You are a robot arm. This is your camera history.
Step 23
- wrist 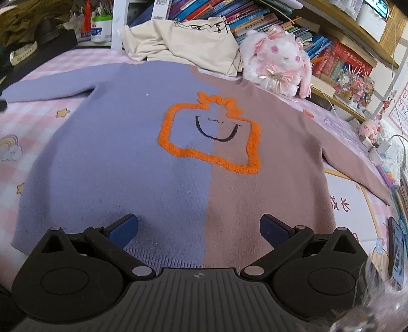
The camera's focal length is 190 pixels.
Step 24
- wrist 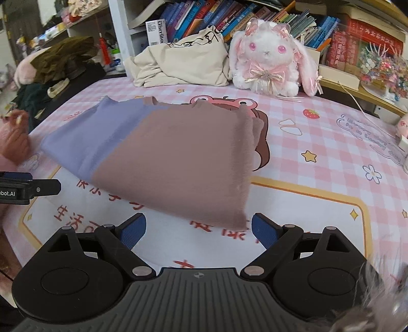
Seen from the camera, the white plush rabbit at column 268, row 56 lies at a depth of 32.0 centimeters.
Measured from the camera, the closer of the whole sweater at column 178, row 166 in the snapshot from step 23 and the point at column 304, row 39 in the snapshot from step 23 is the whole sweater at column 178, row 166 in the snapshot from step 23.
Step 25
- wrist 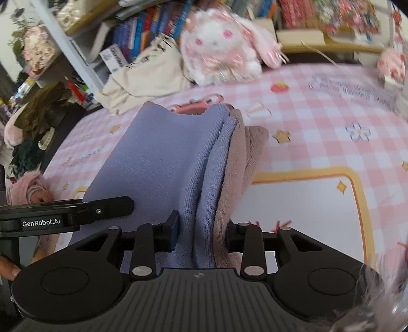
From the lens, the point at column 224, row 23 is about 28.4 centimeters away.
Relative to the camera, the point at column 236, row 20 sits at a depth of 28.4 centimeters.
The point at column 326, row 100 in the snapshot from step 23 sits 50.5 centimeters from the camera.
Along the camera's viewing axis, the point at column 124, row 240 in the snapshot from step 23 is 10.4 centimeters out.
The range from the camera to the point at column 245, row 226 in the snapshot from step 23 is 17.9 centimeters.
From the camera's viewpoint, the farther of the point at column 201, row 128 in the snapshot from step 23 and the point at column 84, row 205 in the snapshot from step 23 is the point at column 201, row 128 in the snapshot from step 23.
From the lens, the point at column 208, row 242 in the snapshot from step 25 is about 10.6 centimeters away.
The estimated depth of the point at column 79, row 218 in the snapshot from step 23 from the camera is 14.5 centimeters.
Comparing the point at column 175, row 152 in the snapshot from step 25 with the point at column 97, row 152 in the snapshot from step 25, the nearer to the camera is the point at column 175, row 152 in the snapshot from step 25.
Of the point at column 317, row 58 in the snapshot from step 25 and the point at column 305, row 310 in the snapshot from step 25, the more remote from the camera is the point at column 317, row 58 in the snapshot from step 25.
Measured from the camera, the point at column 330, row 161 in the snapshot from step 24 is 24.1 centimeters away.
